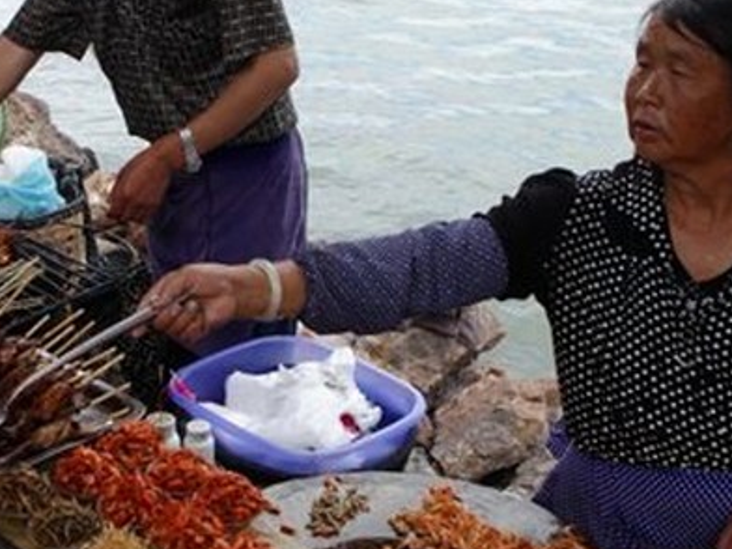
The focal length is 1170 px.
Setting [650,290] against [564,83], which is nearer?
[650,290]

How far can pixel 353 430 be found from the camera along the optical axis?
474 centimetres

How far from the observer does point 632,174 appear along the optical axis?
3.34 m

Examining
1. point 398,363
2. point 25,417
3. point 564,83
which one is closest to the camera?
point 25,417

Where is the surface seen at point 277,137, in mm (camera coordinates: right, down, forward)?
(-358, -544, 4685)

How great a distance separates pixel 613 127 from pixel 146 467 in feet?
44.8

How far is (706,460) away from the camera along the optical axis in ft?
10.9

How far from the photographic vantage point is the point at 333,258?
340 centimetres

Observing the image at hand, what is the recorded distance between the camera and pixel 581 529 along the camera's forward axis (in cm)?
360

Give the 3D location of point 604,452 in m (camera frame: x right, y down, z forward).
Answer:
(0.66, 0.51, 3.45)

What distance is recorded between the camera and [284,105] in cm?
472

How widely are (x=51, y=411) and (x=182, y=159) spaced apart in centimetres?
130

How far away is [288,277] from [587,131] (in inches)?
524

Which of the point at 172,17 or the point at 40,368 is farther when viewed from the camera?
the point at 172,17

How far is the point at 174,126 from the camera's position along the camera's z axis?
4562mm

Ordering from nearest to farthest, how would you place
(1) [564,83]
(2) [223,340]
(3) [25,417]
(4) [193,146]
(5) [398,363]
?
(3) [25,417] → (4) [193,146] → (2) [223,340] → (5) [398,363] → (1) [564,83]

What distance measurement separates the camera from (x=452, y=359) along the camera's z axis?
7833mm

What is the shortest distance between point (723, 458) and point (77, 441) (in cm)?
178

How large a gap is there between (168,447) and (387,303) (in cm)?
81

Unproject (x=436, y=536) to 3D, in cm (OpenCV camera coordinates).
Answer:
(20, 78, 351)

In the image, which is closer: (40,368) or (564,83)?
(40,368)

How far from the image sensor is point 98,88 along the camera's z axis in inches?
695

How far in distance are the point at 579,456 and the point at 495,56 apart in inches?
647
